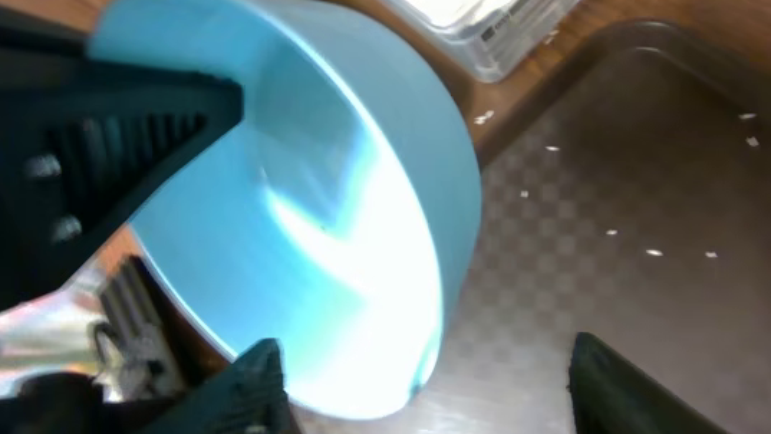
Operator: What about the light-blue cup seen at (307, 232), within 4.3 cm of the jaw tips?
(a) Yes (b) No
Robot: b
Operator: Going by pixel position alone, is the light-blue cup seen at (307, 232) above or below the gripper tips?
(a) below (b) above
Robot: b
